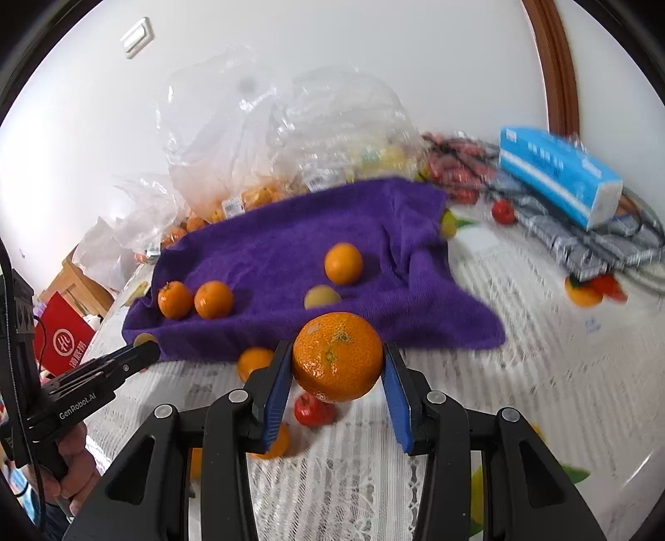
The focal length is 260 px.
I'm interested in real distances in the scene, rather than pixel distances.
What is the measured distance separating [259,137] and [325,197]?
5.35 inches

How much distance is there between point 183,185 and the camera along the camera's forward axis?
30.5cm

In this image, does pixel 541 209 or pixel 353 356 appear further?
pixel 541 209

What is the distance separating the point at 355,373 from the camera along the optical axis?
0.098m

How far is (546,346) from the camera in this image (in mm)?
126

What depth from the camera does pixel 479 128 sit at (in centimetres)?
37.4

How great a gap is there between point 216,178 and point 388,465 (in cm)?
42.5

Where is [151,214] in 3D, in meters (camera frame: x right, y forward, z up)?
(-0.316, 0.338, 0.117)

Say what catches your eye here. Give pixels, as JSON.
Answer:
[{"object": "dark packet", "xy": [590, 246]}, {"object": "blue tissue pack", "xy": [557, 177]}, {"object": "red box", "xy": [66, 341]}]

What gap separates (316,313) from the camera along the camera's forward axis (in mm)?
163

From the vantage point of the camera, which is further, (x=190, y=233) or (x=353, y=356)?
(x=190, y=233)

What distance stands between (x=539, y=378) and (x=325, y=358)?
13.5 cm

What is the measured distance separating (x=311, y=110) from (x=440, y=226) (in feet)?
0.635

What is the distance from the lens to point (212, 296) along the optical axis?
0.728 ft

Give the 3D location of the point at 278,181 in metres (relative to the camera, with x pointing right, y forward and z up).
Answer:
(-0.085, 0.344, 0.147)

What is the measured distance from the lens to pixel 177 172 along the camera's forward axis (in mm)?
250

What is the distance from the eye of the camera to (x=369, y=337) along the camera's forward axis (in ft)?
0.355

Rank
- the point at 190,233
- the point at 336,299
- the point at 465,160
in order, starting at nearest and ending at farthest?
the point at 336,299
the point at 465,160
the point at 190,233
